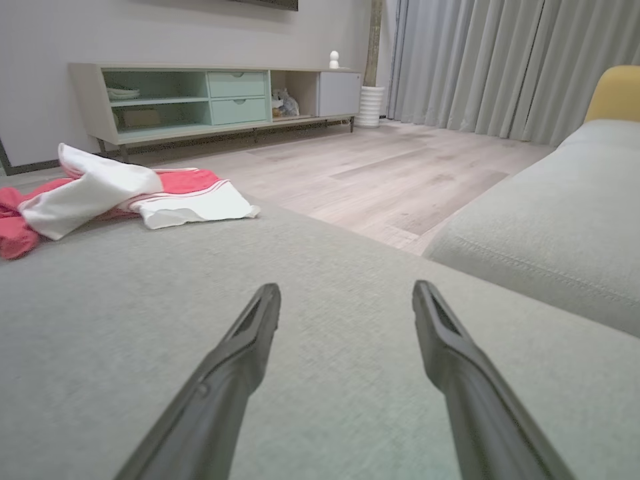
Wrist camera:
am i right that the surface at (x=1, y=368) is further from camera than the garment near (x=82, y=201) No
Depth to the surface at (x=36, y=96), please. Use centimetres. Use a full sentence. In camera coordinates, the surface at (x=36, y=96) has a depth of 174.7 centimetres.
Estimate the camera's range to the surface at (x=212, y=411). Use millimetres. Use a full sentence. Seen from the camera, the surface at (x=212, y=411) lies at a depth of 67 millimetres.
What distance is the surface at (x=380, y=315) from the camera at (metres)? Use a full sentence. The range from the camera to the surface at (x=380, y=315) is 0.228 metres.
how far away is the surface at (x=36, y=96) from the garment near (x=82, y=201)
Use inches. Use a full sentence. A straight line from the garment near (x=82, y=201) to the surface at (x=36, y=96) would be 77.4 inches long.
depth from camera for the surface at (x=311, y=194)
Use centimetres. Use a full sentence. Along the camera's viewing axis, the surface at (x=311, y=194) is 158.6 centimetres out.
